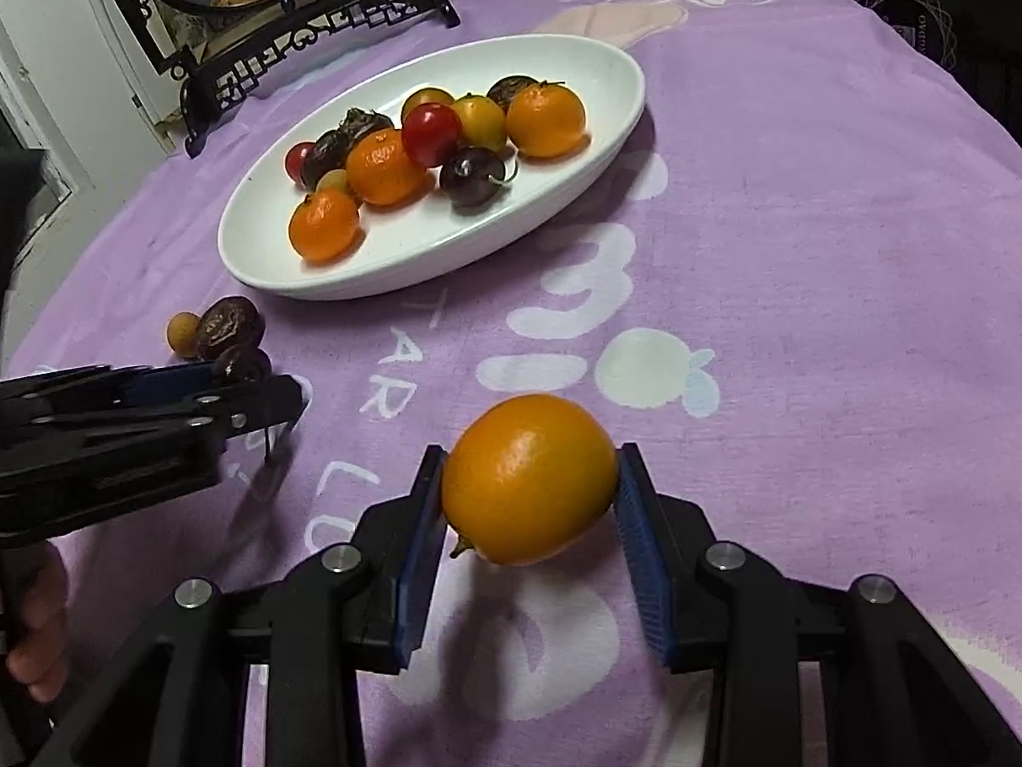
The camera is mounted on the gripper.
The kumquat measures 1.5 inches across.
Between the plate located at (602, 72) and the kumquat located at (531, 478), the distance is 10.1 inches.
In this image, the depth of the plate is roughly 10.9 inches.
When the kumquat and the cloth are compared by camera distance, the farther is the cloth.
